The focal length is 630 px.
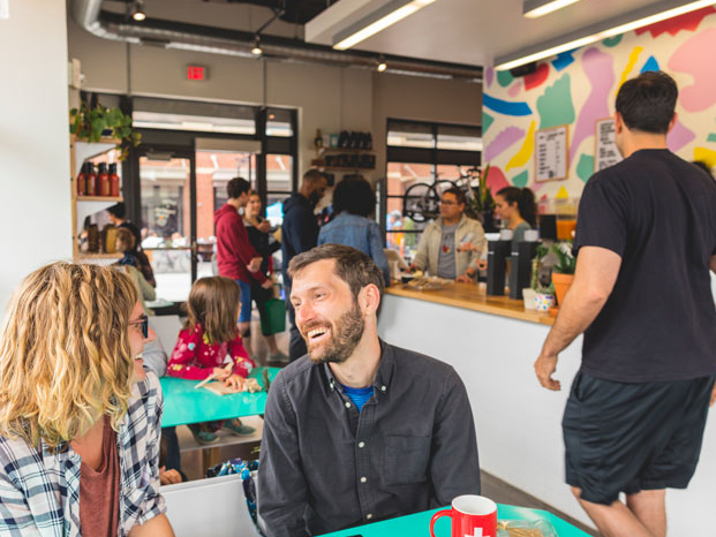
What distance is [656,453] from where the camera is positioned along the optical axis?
2.17 meters

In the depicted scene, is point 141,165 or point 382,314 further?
point 141,165

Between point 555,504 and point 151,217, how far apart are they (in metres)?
7.04

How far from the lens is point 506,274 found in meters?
4.53

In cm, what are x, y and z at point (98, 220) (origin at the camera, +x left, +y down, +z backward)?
(361, -67, -852)

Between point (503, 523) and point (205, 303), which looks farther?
point (205, 303)

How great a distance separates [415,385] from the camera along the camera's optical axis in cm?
168

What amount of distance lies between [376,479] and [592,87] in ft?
17.8

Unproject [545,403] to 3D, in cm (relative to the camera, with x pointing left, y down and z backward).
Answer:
(-95, 69, -324)

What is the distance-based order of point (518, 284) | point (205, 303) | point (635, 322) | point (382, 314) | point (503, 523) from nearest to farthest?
1. point (503, 523)
2. point (635, 322)
3. point (205, 303)
4. point (518, 284)
5. point (382, 314)

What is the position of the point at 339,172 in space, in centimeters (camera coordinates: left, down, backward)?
(29, -146, -955)

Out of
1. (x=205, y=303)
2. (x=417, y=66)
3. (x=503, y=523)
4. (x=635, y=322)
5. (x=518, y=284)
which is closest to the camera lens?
(x=503, y=523)

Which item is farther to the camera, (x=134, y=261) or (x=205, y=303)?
(x=134, y=261)

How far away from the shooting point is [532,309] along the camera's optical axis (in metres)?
3.44

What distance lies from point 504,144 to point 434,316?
11.8 ft

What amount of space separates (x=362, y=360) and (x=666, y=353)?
3.57ft

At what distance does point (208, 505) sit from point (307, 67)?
8483mm

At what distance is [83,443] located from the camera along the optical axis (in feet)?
4.49

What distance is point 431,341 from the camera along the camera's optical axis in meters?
4.17

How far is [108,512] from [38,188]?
238 cm

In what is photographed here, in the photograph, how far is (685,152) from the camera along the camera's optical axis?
17.4ft

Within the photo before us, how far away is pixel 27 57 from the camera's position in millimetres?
3173

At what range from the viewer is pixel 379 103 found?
10.1m
